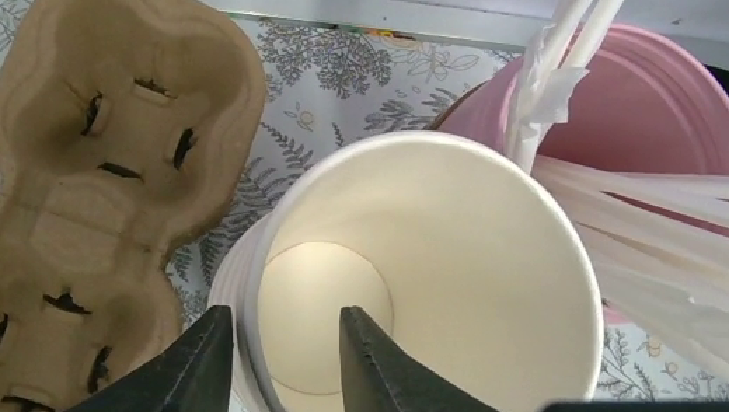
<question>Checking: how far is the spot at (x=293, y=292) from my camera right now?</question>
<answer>8.4 inches.</answer>
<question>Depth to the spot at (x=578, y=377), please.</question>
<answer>6.3 inches.</answer>
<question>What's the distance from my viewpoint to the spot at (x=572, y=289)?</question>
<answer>6.5 inches.</answer>
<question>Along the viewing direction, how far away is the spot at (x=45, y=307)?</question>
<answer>9.9 inches.</answer>
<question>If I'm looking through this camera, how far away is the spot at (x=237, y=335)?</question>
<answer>5.6 inches.</answer>
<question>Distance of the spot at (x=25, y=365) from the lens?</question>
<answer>9.7 inches.</answer>
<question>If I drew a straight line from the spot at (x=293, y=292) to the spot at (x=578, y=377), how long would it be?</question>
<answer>3.8 inches.</answer>
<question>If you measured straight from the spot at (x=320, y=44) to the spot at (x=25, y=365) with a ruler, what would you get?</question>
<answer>9.2 inches.</answer>
